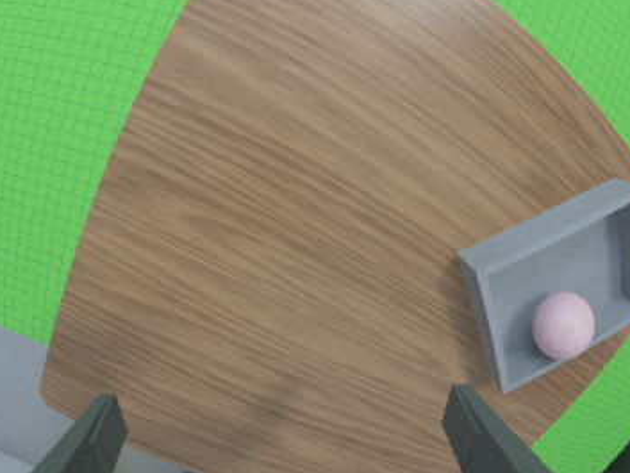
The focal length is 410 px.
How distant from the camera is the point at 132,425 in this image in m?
0.252

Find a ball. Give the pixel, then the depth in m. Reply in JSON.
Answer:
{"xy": [563, 325], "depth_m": 0.208}

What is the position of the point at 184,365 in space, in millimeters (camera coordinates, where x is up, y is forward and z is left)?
(-80, 239, 82)

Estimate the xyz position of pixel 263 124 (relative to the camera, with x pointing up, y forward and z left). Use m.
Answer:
(0.057, 0.200, 0.025)

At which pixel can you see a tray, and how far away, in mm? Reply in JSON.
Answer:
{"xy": [566, 265], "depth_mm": 236}

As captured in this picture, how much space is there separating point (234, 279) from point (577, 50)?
249mm

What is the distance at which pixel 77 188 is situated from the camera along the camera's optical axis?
0.653 feet

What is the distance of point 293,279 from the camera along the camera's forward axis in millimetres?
227

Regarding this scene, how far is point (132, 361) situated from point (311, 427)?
0.131 metres

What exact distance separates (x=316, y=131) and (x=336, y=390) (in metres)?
0.162

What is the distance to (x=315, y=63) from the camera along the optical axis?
19.3 cm

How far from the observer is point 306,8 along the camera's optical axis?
0.183m

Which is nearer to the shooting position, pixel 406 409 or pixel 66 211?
pixel 66 211

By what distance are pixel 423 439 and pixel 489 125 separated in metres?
0.226

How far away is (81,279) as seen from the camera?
0.215 m

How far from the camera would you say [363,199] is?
0.216m

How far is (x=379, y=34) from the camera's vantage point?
7.49 inches
